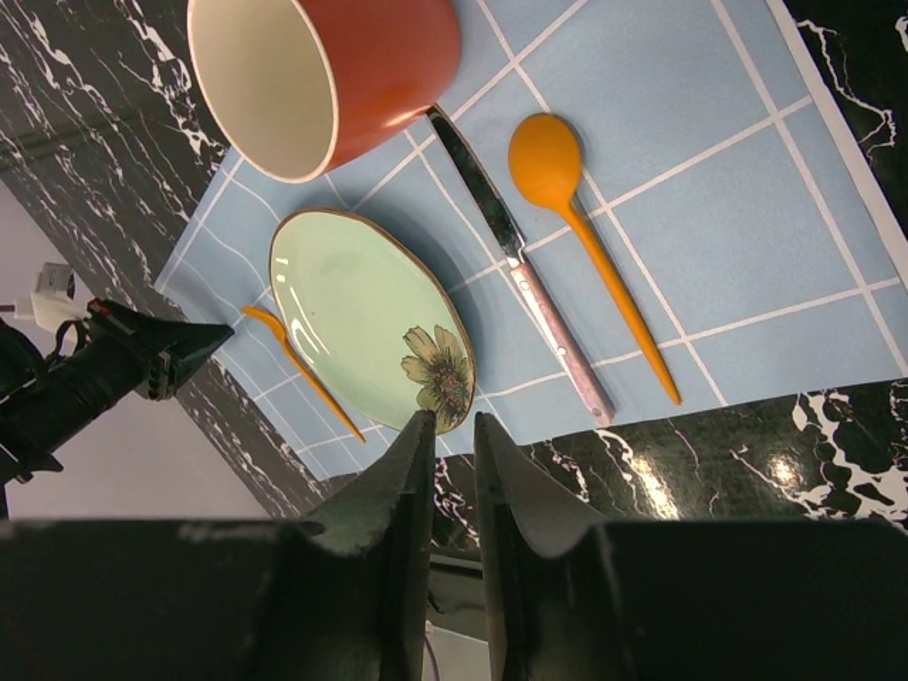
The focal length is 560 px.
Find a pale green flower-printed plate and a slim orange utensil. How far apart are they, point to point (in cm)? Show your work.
Pale green flower-printed plate: pixel (371, 319), depth ≈ 43.2 cm
Slim orange utensil: pixel (263, 315), depth ≈ 53.5 cm
Difference in the image plane ≈ 12.1 cm
Depth difference = 53.5 − 43.2 = 10.3 cm
Distance = √(difference in the image plane² + depth difference²) = √(12.1² + 10.3²) = 15.9 cm
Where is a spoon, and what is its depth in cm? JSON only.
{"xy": [544, 156], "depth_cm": 26.9}
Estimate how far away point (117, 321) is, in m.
0.513
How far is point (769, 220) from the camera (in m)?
0.238
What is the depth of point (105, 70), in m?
0.465
